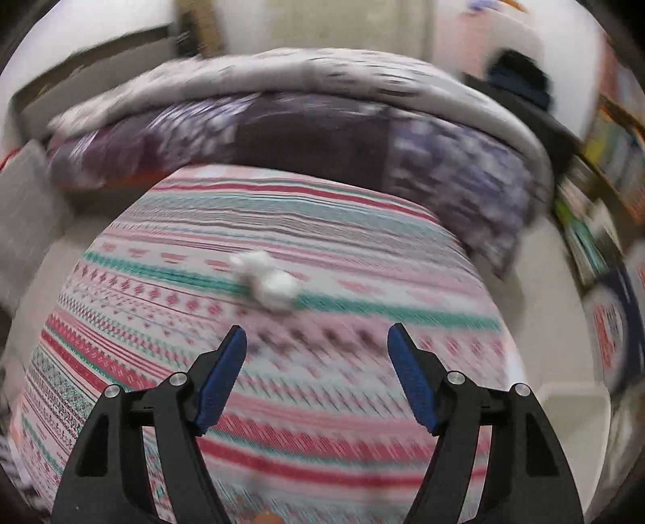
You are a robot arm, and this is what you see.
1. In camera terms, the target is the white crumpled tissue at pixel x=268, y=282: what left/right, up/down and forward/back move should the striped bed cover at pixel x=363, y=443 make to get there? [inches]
3.0 inches left, 5.0 inches up and 1.9 inches forward
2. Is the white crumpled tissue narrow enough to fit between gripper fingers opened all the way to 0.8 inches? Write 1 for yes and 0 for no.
0
